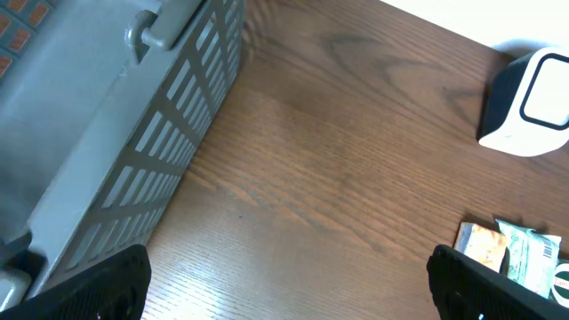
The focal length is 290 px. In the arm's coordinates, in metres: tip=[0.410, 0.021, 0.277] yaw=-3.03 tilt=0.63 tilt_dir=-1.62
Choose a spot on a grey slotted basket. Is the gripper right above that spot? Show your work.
Grey slotted basket: at (116, 223)
Going straight down, the gripper lands at: (259, 222)
Offset right in the picture ≈ -0.101 m
Offset up in the picture ≈ 0.007 m
Picture right, in the arm's axes = (cos(yaw), sin(yaw)) = (cos(-3.03), sin(-3.03)) = (-0.994, -0.111)
Picture up, in the arm's axes = (-sin(yaw), cos(yaw)) = (0.111, -0.994)
Move = offset right * picture right + offset up * picture up = -0.101 * (-0.994, -0.111) + 0.007 * (0.111, -0.994) = (0.101, 0.004) m
New position = tip + move = (0.410, 0.021) + (0.101, 0.004) = (0.511, 0.025) m
Distance to move = sqrt(0.101^2 + 0.004^2) = 0.101 m
Lined up (within 0.02 m)? 0.101 >= 0.02, so no
